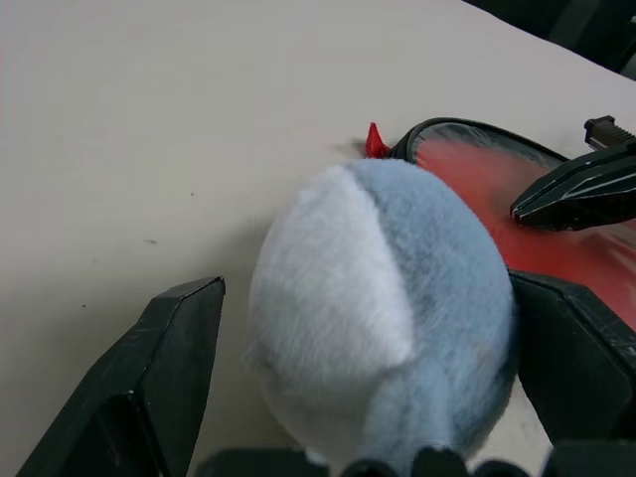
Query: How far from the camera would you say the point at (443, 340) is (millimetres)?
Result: About 71 millimeters.
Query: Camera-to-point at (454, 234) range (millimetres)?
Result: About 82 millimeters.
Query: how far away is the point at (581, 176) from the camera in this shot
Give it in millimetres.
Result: About 162 millimeters.
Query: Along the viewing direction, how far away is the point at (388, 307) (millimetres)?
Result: About 71 millimeters.
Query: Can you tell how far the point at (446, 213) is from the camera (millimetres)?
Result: About 84 millimeters.
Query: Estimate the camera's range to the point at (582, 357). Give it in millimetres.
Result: About 68 millimeters.
